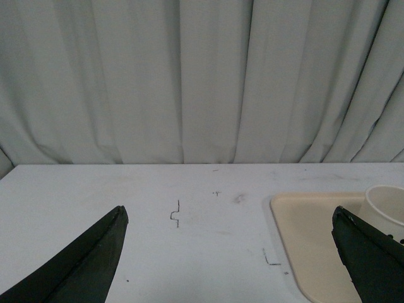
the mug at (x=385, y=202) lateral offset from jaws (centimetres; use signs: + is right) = +28.2
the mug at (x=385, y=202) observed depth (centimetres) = 39.5
